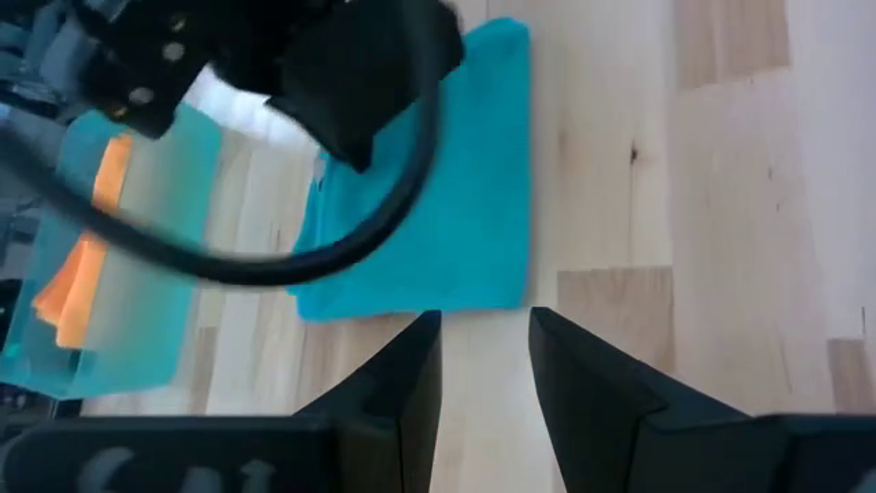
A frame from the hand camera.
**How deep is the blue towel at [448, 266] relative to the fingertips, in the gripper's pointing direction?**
11.7 cm.

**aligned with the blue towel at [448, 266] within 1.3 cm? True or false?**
False.

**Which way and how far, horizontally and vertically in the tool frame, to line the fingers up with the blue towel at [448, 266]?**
Left: 0.7 cm / down: 3.0 cm.

